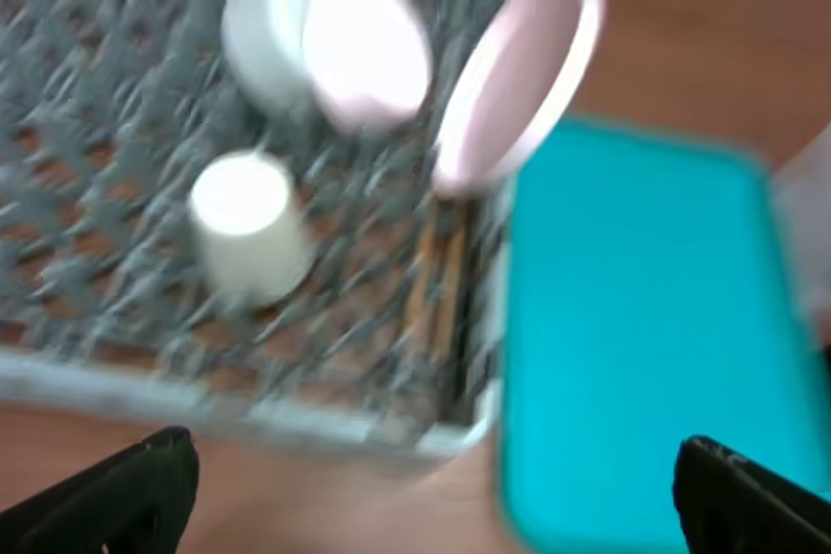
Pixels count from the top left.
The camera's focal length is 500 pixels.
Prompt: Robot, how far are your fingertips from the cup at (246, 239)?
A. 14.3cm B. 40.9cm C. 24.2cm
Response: C

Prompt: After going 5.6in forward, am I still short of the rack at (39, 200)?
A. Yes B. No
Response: A

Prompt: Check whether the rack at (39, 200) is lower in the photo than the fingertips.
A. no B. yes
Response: A

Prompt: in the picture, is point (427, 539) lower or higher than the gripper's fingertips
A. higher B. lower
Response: B

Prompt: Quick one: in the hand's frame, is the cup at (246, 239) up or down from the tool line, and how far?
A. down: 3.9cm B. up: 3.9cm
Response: A

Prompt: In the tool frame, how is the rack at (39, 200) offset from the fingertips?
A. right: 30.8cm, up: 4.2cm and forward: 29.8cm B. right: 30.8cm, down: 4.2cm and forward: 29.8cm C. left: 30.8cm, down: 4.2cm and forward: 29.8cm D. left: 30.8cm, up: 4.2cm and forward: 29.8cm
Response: C

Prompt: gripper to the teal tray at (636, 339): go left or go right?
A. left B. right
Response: B

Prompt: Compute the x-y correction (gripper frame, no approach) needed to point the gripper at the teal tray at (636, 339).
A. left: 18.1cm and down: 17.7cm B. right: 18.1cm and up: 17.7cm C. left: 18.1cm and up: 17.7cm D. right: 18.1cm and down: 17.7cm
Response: D

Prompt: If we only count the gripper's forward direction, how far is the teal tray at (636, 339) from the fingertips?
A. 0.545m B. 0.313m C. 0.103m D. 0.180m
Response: B

